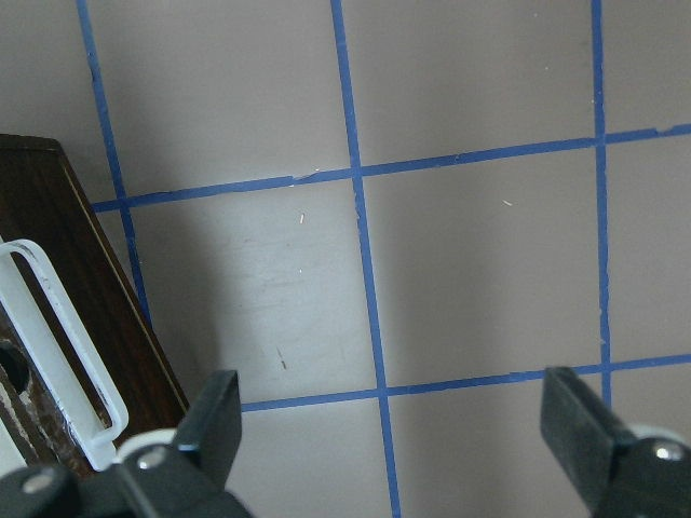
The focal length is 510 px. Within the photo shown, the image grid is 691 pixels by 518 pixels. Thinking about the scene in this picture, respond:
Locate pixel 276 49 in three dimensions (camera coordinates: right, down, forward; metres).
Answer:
(-0.073, -0.196, 0.477)

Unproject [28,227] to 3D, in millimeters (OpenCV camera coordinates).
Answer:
(-267, -24, 413)

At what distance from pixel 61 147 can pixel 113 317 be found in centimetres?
17.8

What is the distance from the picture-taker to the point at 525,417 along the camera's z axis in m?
0.55

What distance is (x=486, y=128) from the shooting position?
19.19 inches

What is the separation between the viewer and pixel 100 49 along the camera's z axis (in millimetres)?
480

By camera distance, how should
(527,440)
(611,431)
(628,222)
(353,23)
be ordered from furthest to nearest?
(527,440), (628,222), (353,23), (611,431)

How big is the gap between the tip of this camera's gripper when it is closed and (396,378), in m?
0.39

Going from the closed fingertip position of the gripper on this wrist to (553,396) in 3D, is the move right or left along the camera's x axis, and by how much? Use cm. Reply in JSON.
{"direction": "right", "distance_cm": 4.3}

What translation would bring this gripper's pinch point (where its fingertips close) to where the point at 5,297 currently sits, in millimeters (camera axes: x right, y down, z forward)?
(-255, -10, 192)

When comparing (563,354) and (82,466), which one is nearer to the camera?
(82,466)

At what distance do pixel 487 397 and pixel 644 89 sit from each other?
34.4cm

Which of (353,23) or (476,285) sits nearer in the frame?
(353,23)

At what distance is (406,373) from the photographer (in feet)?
1.77

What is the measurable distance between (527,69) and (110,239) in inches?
17.42

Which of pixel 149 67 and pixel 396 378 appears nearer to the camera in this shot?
pixel 149 67

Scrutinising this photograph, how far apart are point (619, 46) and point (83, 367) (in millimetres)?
548

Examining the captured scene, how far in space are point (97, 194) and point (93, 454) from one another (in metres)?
0.26

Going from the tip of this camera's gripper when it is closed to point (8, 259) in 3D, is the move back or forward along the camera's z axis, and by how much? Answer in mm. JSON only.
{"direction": "forward", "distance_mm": 203}

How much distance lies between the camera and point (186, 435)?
10.9cm

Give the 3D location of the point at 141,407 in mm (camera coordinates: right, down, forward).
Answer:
(-195, 139, 464)

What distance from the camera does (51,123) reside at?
19.43 inches

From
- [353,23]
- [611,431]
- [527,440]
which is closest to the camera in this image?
[611,431]

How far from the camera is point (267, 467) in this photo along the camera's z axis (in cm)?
56.4

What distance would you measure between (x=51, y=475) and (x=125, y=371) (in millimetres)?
403

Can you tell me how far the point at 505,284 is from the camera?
20.35 inches

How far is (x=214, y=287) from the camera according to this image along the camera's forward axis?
523 mm
